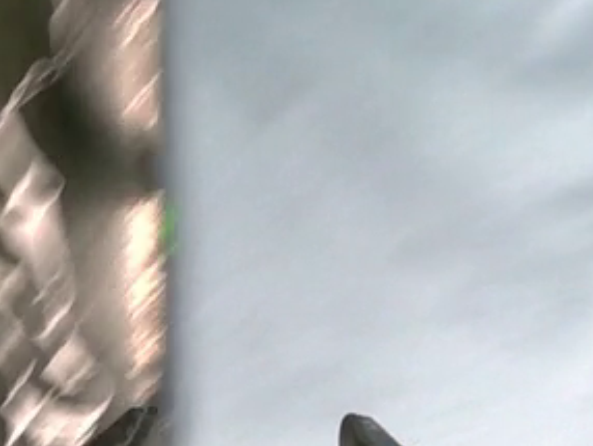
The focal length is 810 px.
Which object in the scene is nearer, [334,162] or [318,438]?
[334,162]

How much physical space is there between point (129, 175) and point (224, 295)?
0.04m

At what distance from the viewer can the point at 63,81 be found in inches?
7.94

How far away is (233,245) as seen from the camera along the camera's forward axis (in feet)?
0.75

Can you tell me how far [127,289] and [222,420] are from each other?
0.179ft

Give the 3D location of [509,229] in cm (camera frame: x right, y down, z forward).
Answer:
(6.6, 0.2, 25.7)

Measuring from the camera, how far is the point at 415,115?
234mm

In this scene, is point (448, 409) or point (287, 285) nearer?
point (287, 285)

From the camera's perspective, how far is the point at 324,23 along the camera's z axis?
0.715 feet

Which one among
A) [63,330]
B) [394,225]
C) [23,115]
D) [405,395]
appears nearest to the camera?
[23,115]

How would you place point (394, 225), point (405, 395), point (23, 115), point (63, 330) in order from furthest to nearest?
point (405, 395), point (394, 225), point (63, 330), point (23, 115)

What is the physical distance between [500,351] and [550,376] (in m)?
0.02

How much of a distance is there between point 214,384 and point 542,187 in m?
0.12

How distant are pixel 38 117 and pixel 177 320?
6.8 centimetres

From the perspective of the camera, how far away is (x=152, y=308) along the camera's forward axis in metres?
0.23

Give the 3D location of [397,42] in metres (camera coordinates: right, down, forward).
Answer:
(0.027, -0.048, 0.226)

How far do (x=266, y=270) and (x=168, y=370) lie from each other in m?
0.04

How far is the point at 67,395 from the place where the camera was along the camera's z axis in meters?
0.23

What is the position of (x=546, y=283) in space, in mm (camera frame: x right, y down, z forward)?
(82, 20, 268)

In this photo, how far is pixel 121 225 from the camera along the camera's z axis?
218 millimetres

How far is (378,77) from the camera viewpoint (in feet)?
0.75

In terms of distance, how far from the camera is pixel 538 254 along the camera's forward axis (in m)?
0.26

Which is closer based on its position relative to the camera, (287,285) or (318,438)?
(287,285)
